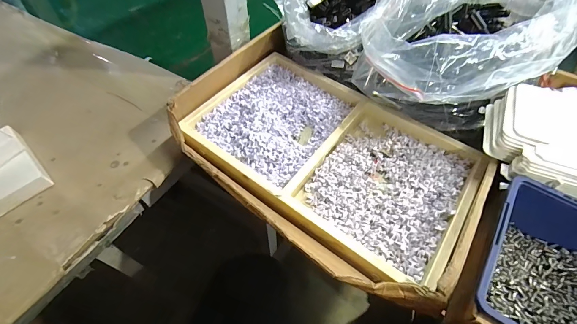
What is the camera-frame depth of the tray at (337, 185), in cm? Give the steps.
Opposite edges: (189, 114), (458, 244)
Real size parallel to the image plane ≈ 36.5 cm
Apparent size = sqrt((458 - 189)^2 + (244 - 114)^2) = 299 px
Focal length ≈ 280 px
Distance from the camera = focal length * real size / apparent size = 280 * 36.5 / 299 = 34.2 cm
